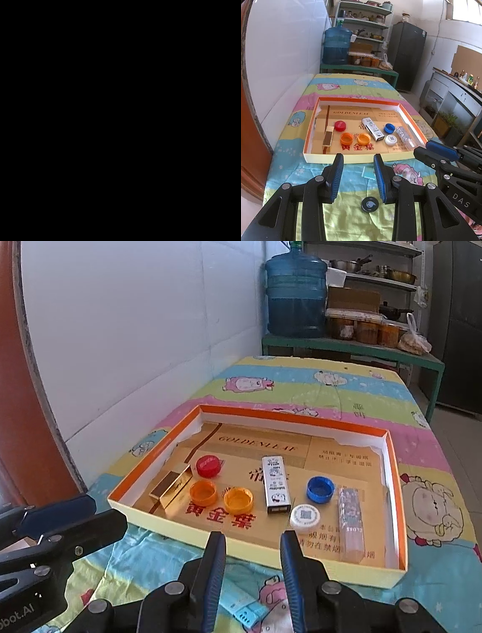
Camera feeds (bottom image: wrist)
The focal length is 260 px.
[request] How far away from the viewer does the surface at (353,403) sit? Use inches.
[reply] 18.9 inches.
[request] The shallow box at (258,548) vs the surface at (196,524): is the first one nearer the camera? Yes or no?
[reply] Yes.
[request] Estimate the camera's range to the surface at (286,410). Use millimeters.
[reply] 458 millimeters.
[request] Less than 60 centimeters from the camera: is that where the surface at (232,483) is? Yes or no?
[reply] Yes.
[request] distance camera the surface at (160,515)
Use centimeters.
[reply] 26.8 centimeters.
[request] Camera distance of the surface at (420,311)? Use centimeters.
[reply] 151.4 centimeters.
